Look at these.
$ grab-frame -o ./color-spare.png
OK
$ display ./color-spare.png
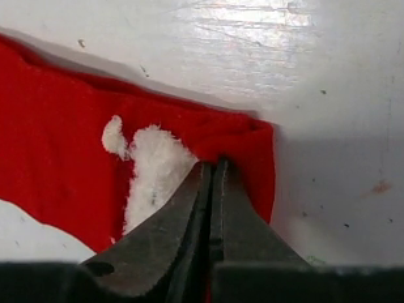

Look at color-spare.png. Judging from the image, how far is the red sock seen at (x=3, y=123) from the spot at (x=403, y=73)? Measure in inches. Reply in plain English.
It comes to 6.2 inches.
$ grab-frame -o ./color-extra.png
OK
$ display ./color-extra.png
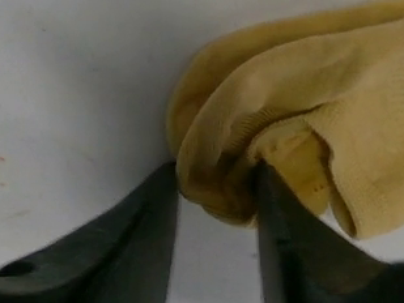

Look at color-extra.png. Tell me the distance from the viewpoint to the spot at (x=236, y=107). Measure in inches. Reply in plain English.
Estimated at 5.2 inches.
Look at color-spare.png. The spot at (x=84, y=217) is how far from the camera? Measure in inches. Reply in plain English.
About 8.3 inches from the camera.
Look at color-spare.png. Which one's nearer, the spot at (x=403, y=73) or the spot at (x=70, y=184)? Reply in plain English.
The spot at (x=403, y=73) is in front.
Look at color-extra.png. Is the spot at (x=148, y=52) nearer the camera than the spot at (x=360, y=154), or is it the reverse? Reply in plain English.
The spot at (x=148, y=52) is nearer the lens.
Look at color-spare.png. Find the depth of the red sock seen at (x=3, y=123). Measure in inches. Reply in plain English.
It's 8.3 inches away.
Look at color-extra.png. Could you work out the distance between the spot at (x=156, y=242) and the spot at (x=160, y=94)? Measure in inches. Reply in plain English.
Around 1.6 inches.
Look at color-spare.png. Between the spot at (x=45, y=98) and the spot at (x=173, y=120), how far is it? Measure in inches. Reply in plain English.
I'd say 2.3 inches.
